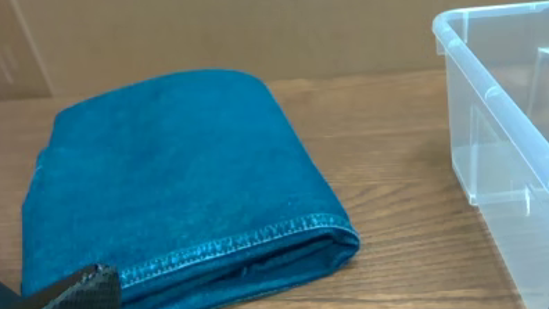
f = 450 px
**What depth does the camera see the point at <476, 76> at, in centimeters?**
around 25.3 cm

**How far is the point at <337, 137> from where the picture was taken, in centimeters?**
around 47.7 cm

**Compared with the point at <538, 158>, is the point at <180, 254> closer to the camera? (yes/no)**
no

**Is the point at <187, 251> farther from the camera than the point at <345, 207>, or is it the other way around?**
the point at <345, 207>

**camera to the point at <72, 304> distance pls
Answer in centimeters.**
around 8.5 cm

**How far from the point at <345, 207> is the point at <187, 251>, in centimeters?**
around 14.1 cm

